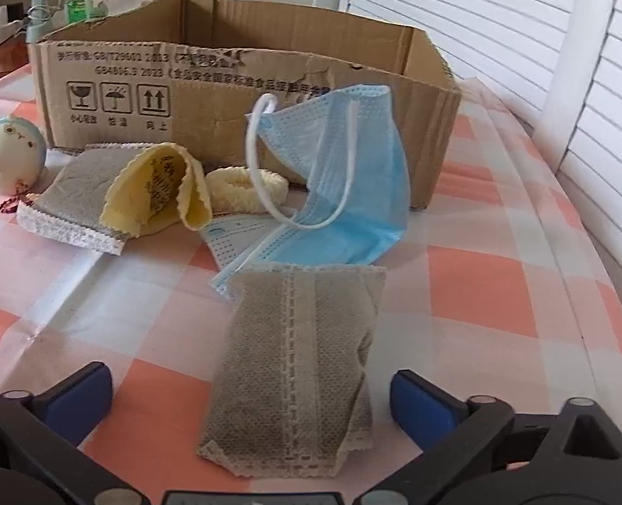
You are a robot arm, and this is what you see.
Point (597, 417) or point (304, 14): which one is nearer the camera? Point (597, 417)
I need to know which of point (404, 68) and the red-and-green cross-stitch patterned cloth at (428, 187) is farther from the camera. Red-and-green cross-stitch patterned cloth not found
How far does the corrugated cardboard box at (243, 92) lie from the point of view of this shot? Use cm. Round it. Roughly 23 centimeters
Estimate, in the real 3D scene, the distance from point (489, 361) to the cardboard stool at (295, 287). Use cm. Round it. Not in view
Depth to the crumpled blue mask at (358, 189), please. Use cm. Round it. Roughly 20 centimeters
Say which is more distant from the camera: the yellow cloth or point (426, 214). Point (426, 214)
